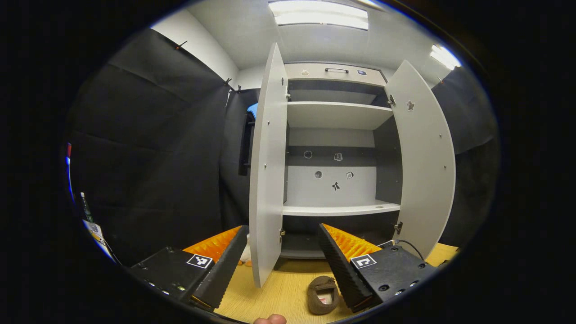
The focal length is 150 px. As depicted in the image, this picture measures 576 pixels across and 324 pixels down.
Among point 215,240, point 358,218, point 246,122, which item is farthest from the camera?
point 358,218

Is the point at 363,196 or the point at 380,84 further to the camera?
the point at 363,196

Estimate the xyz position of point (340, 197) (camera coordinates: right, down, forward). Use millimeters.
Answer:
(289, 200, 719)

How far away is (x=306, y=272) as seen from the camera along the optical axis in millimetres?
407

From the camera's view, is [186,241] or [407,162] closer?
[407,162]

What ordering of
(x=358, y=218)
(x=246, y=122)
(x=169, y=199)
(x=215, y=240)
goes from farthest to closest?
1. (x=358, y=218)
2. (x=169, y=199)
3. (x=246, y=122)
4. (x=215, y=240)

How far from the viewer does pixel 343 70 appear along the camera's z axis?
0.52 m

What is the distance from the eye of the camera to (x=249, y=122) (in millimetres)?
260

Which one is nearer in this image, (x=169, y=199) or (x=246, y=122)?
(x=246, y=122)

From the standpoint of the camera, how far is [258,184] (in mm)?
213

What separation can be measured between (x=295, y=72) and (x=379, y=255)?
746 mm

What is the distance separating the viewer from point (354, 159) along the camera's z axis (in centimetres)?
71.9

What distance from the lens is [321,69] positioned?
0.53 meters

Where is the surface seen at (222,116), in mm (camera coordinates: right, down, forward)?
(-450, -387, 893)

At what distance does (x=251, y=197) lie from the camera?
0.21 m

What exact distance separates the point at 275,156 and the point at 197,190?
569 millimetres

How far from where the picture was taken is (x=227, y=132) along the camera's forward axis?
89.5 centimetres

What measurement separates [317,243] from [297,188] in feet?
1.13

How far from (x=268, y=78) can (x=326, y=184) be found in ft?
2.07

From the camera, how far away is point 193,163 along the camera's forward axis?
2.064 feet

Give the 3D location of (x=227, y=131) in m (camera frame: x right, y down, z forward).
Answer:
(-0.407, -0.259, 0.898)

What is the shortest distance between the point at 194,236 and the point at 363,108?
3.459ft

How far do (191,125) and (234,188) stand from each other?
49.1cm
